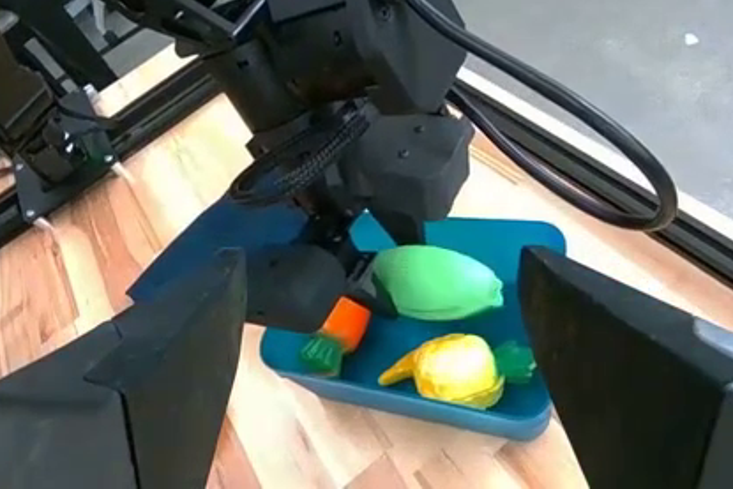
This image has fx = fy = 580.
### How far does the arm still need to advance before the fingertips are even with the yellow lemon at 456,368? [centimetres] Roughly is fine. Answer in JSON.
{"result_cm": 18}

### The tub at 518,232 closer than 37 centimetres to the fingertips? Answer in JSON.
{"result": true}

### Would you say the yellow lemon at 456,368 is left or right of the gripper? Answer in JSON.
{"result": "right"}

